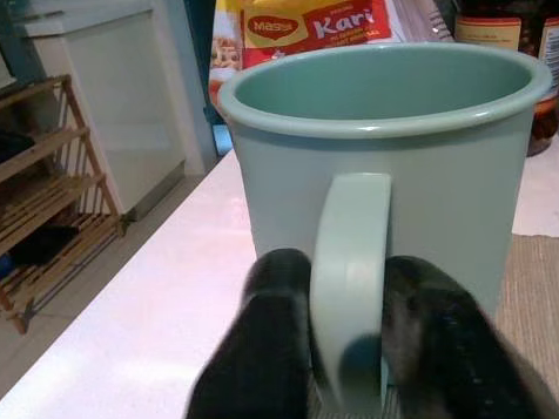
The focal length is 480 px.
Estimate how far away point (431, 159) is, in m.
0.099
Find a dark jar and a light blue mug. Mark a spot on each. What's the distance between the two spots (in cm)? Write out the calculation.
Dark jar: pixel (516, 6), depth ~ 21.9 cm
Light blue mug: pixel (378, 150), depth ~ 9.7 cm
Offset in the image plane ~ 12.2 cm
Depth offset = 21.9 - 9.7 = 12.2 cm
Total distance = sqrt(offset in the image plane**2 + depth offset**2) = sqrt(12.2**2 + 12.2**2) = 17.3 cm
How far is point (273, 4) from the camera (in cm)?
17.5
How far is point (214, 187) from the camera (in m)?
0.269
